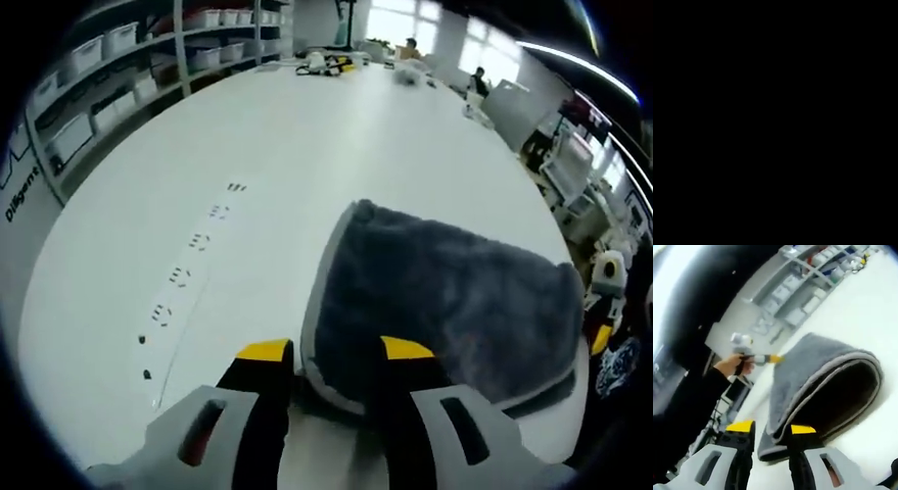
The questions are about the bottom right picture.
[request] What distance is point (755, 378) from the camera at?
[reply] 2.959 m
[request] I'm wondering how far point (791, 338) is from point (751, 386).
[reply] 2.140 m
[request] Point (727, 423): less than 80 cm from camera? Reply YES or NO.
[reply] NO
